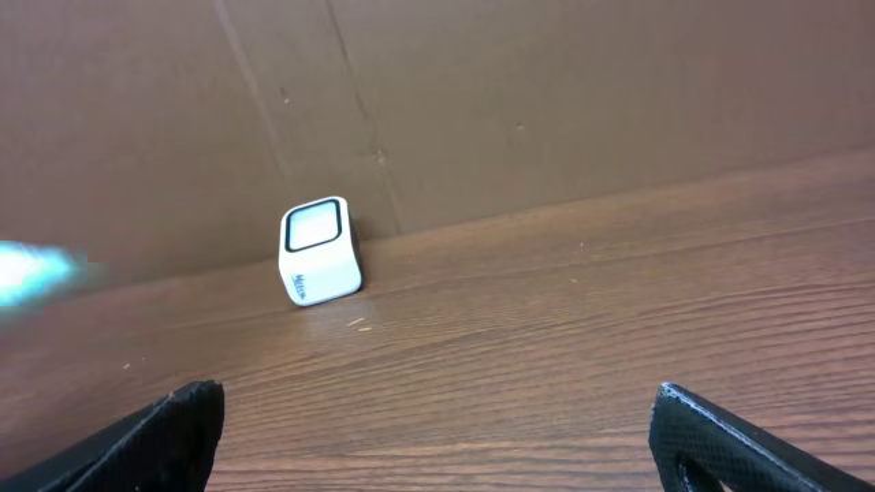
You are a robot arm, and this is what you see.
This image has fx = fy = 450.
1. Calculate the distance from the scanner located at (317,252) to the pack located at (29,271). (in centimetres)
The scanner and the pack are 66.7 cm apart.
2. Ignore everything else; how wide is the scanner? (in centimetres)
The scanner measures 9.3 cm across.
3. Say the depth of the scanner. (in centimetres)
From the look of it, the scanner is 51.8 cm from the camera.
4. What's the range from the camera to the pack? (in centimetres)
In camera coordinates, the pack has a depth of 80.1 cm.
